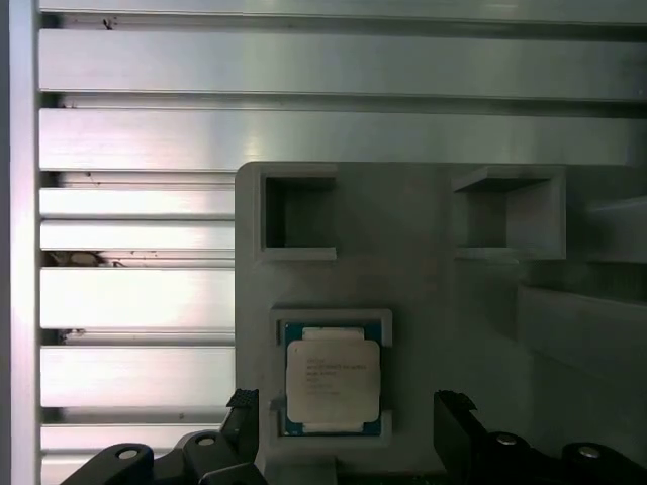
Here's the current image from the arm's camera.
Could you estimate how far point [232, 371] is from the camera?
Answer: 20.1 cm or so.
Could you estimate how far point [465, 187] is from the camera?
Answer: 18.6 cm or so.
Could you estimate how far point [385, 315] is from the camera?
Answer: 18.6 cm or so.
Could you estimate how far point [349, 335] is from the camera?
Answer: 18.4 cm or so.
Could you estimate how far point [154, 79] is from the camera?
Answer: 19.9 cm or so.
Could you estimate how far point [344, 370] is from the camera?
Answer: 18.3 cm or so.
